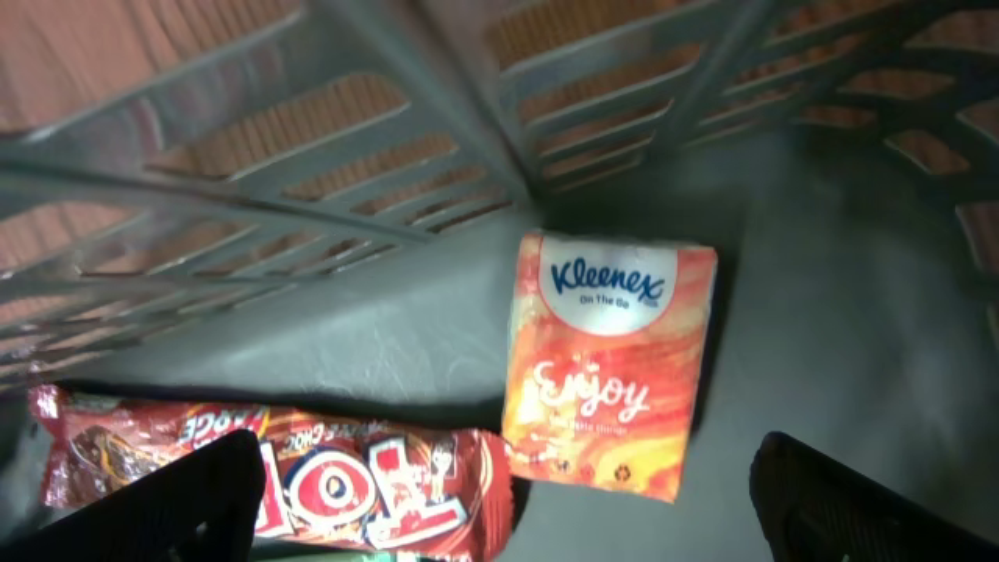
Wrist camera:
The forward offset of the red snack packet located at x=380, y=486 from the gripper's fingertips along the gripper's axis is 0.05 m.
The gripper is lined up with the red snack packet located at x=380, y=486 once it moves 0.04 m left and 0.06 m down.
